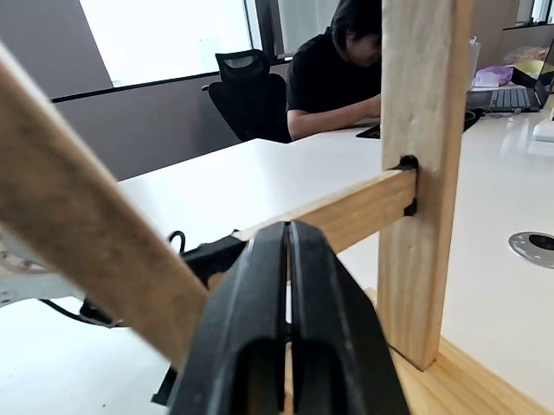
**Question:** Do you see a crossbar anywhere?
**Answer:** yes

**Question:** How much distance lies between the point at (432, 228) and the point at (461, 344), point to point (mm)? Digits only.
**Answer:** 111

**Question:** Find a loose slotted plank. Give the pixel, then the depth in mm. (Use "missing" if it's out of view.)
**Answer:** missing

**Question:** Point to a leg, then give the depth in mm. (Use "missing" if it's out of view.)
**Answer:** (424, 130), 125 mm

